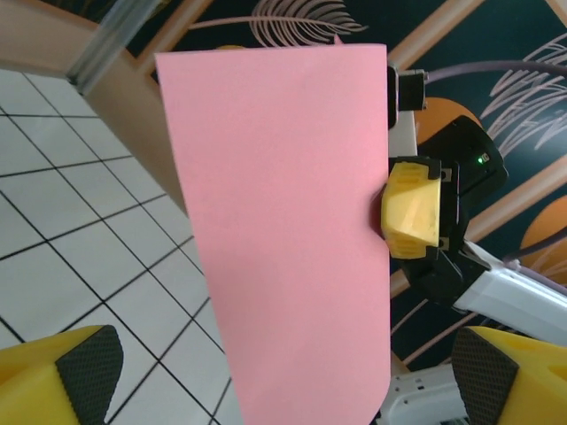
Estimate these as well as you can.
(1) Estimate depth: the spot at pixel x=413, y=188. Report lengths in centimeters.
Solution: Looks like 16.8 centimeters.
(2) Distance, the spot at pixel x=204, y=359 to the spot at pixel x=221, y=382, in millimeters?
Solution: ~41 millimeters
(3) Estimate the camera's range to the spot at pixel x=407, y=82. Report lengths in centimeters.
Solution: Maybe 22.5 centimeters.
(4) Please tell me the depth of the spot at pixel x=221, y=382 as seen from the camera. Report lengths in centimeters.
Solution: About 49.4 centimeters from the camera.
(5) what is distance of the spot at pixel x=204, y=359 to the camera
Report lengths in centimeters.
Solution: 49.6 centimeters, roughly.
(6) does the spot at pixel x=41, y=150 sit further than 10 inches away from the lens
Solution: Yes
